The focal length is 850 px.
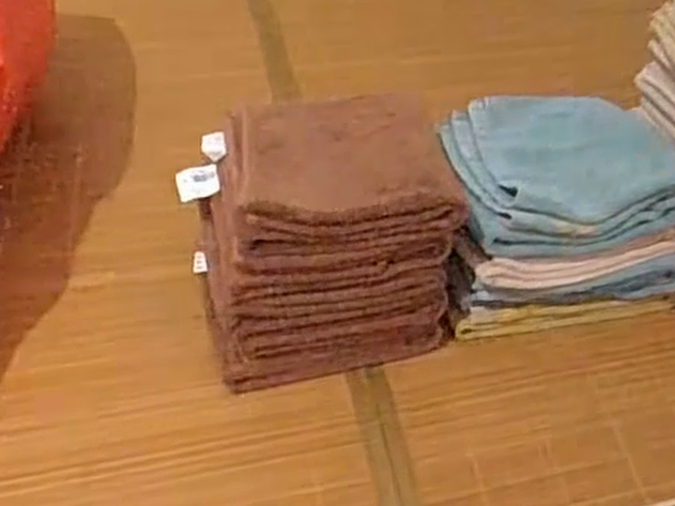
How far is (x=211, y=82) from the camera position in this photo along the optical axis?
90.4 cm

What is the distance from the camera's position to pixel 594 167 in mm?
597

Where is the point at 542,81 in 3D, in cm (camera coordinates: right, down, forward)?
(21.5, -18.0, 87.3)

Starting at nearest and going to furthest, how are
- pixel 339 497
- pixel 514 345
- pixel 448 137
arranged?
pixel 339 497 < pixel 514 345 < pixel 448 137

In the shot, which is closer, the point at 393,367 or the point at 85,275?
the point at 393,367

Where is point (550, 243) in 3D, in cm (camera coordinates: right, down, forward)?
(14.2, -0.6, 55.6)

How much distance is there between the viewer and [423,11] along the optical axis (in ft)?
3.493

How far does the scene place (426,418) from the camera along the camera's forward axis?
1.773 feet

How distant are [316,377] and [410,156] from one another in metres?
0.158

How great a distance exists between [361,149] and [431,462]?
0.683 feet

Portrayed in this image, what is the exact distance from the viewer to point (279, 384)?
56.8cm

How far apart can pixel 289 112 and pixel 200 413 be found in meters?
0.212

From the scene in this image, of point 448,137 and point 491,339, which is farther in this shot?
point 448,137

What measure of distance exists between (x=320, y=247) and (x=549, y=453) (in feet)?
0.626

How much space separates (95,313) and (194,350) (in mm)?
86

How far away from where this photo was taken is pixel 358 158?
56.5 centimetres

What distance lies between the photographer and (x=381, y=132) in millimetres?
578

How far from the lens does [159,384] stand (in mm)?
577

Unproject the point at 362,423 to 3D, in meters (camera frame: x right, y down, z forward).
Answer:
(0.016, 0.108, 0.543)

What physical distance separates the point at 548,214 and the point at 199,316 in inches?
9.88

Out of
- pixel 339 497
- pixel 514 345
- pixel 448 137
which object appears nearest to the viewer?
pixel 339 497

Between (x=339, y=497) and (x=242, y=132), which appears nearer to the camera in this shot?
(x=339, y=497)

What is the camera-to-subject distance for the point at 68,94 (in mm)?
873
